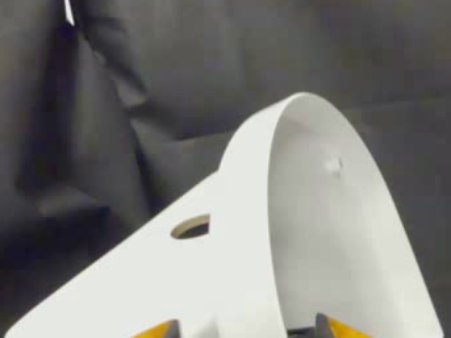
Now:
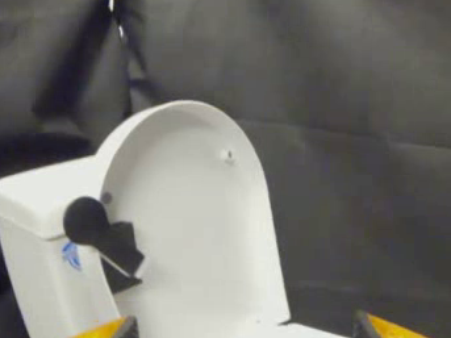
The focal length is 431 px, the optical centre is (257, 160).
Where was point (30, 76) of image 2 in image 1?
[0, 129]
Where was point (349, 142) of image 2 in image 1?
[426, 112]
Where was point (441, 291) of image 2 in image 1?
out of view
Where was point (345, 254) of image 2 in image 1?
out of view
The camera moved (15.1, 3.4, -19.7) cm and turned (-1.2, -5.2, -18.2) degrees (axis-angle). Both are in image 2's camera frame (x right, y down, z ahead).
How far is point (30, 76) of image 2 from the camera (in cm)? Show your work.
Same point in image 1: (0, 129)
Lens distortion: too large to triangulate
Depth by eye ≈ 55.8 cm
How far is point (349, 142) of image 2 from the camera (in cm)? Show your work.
Same point in image 1: (426, 112)
Lens distortion: too large to triangulate
Depth by eye ≈ 77.1 cm
